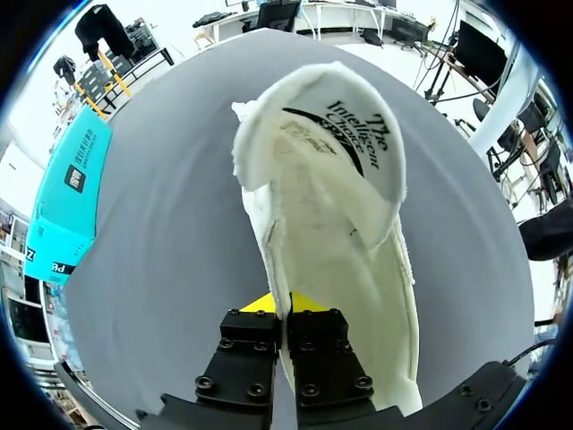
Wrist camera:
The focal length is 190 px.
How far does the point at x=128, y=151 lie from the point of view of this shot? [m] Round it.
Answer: 0.28 metres
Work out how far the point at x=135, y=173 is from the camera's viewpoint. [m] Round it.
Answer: 0.25 metres
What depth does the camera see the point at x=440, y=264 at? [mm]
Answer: 148 millimetres
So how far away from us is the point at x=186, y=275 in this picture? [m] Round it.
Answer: 0.18 metres
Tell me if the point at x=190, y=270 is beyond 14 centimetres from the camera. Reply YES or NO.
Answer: YES
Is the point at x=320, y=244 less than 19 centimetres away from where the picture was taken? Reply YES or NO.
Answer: YES
